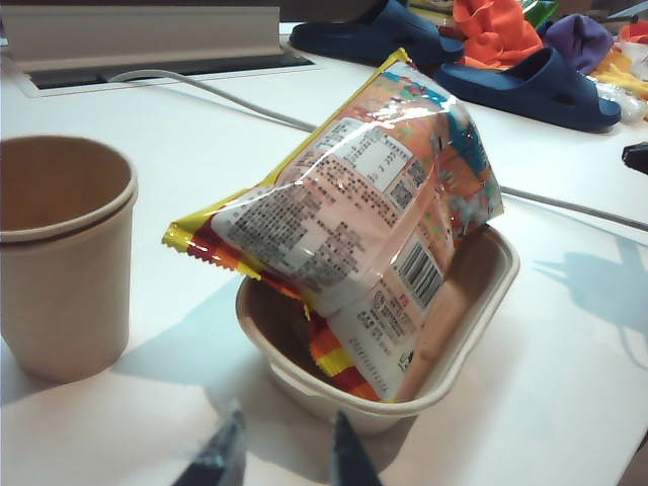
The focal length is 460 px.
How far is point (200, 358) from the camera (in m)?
0.25
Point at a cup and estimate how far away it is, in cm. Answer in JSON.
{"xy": [61, 264], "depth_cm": 17.4}
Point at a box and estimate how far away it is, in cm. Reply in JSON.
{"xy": [504, 266], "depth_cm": 28.8}
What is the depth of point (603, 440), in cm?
25.0
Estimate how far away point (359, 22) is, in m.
0.74
